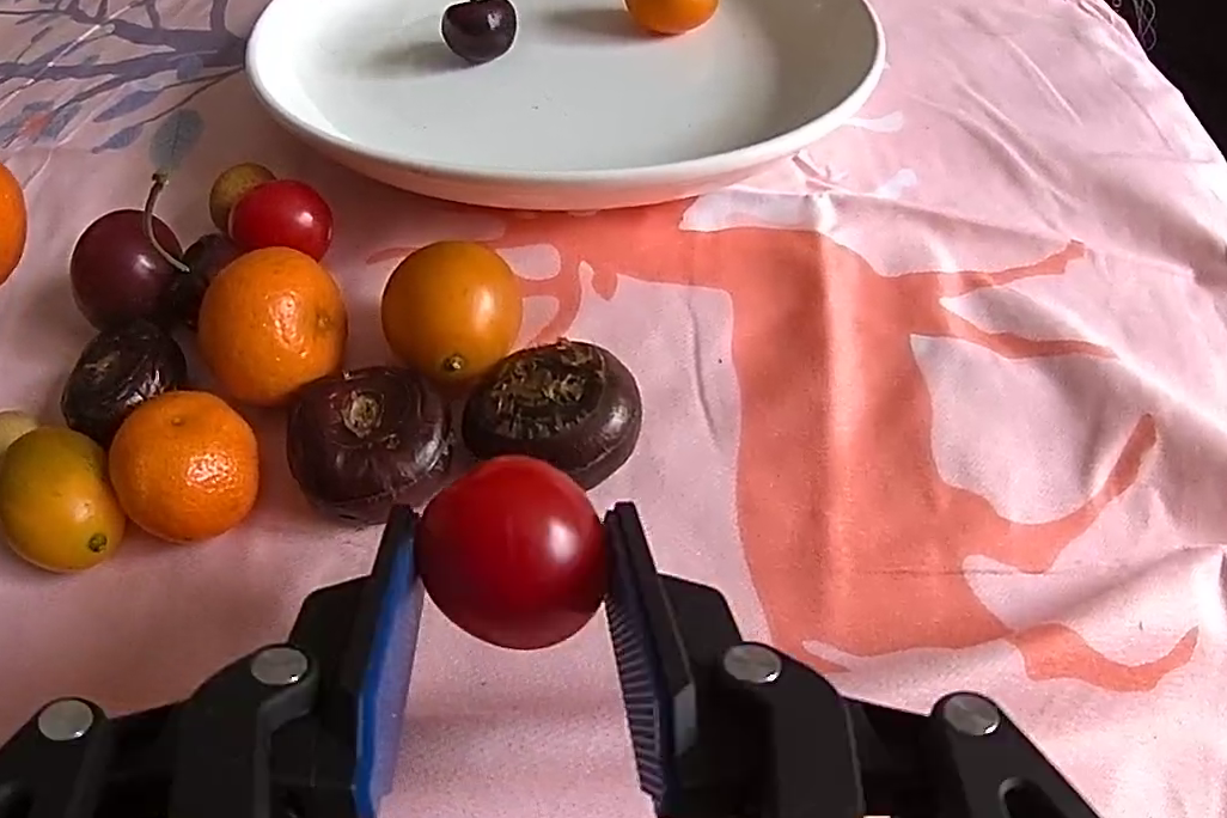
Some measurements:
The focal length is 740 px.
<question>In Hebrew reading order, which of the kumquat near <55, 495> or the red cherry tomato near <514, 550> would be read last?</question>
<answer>the kumquat</answer>
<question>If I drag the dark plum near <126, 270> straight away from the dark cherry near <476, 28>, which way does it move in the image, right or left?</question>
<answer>left</answer>
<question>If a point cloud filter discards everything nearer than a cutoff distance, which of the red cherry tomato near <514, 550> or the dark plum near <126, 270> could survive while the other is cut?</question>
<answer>the dark plum</answer>
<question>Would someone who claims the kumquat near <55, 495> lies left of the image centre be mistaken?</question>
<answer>no</answer>
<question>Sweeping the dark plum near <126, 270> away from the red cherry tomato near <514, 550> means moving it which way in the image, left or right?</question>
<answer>left</answer>
